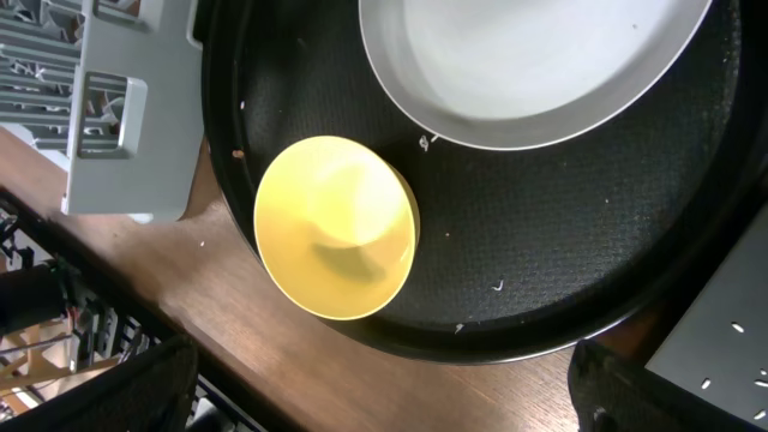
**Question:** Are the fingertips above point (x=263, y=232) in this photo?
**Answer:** no

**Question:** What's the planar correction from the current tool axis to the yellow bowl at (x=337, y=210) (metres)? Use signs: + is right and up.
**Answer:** -0.034, -0.050

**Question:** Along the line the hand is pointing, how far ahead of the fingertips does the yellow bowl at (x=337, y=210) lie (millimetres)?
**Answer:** 202

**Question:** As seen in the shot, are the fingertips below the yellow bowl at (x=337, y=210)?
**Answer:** yes

